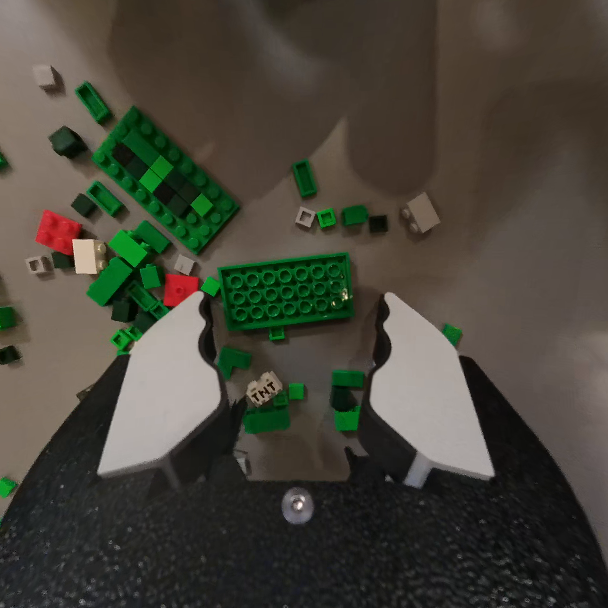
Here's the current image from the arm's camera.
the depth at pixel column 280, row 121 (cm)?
~13.4 centimetres
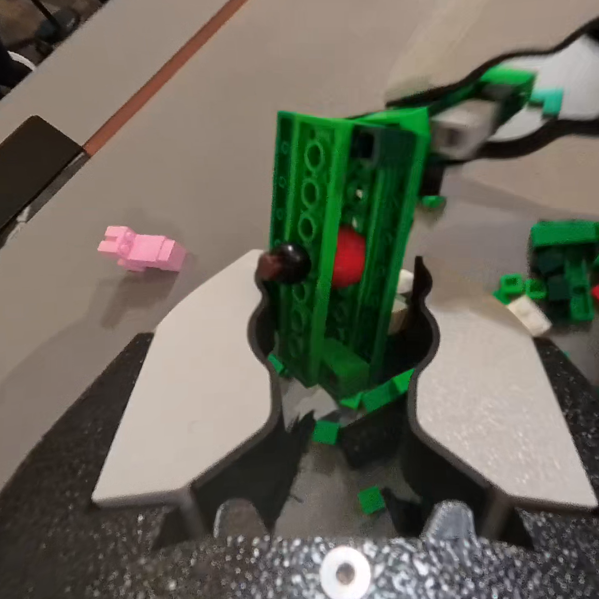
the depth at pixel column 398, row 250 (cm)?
~9.6 centimetres
